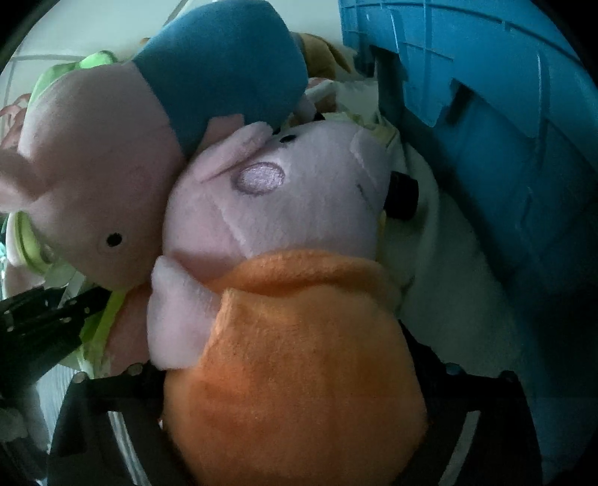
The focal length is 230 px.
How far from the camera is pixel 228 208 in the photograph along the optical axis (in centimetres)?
8.1

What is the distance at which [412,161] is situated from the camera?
19.1 centimetres

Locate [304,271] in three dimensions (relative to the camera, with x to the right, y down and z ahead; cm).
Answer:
(0.3, 0.5, 7.3)

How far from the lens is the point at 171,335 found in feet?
0.216

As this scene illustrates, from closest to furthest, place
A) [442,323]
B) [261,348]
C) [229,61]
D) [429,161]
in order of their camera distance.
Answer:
[261,348]
[229,61]
[442,323]
[429,161]

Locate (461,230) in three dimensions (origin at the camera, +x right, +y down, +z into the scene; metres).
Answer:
(0.142, -0.021, 0.158)

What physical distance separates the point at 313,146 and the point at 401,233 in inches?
4.13

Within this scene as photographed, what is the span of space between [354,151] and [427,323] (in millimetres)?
113

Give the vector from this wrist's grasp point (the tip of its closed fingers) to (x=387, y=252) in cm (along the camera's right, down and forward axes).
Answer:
(6.5, -3.9, 2.5)

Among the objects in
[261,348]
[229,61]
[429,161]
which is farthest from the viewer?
[429,161]

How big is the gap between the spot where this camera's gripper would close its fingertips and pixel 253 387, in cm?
7.4

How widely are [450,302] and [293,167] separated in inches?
5.36

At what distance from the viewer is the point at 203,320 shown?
0.065 metres

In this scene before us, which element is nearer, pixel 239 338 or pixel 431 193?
pixel 239 338

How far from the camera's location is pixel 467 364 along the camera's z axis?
108 millimetres

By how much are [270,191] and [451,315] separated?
0.461 feet

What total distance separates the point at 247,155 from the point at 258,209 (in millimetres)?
27

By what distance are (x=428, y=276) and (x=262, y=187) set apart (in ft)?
0.420

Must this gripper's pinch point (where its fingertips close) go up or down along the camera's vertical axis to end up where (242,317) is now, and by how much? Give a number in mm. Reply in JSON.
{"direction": "up", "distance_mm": 19}

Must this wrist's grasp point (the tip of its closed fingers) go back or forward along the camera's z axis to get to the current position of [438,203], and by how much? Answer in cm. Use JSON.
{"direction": "forward", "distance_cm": 4.3}

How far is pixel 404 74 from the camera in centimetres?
11.4

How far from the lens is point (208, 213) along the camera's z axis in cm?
8.2

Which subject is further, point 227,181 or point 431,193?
point 431,193

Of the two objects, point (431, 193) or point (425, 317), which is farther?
point (431, 193)

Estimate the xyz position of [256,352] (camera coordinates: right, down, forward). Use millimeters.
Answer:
(-10, 27, 60)

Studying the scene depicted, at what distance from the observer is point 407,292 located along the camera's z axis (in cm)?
13.8

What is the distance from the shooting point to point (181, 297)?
0.067 metres
